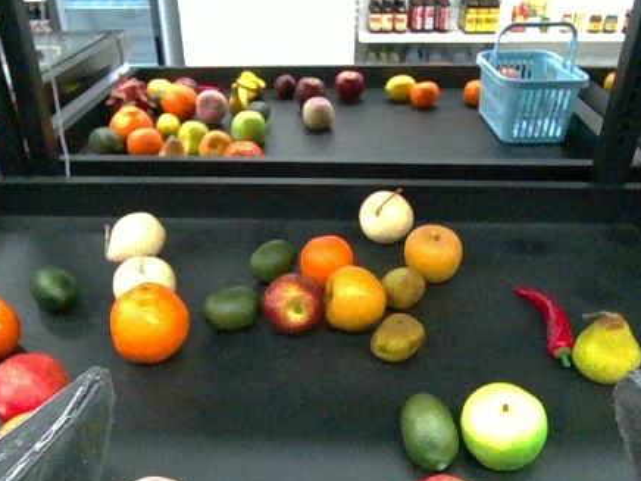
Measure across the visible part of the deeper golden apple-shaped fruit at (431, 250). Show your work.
Real span ≈ 9.2 cm
Edge pixels: (412, 231), (455, 273)
Span in the image = √((455 − 412)² + (273 − 231)²) = 60 px
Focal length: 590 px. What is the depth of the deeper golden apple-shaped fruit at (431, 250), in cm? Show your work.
Distance = focal length × real span / span in the image = 590 × 9.2 / 60 = 90.5 cm
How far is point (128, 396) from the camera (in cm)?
69.1
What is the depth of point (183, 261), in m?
0.968
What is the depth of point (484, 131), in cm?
151.2
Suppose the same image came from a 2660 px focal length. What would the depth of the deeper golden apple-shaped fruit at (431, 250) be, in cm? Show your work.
Distance = focal length × real span / span in the image = 2660 × 9.2 / 60 = 407.9 cm
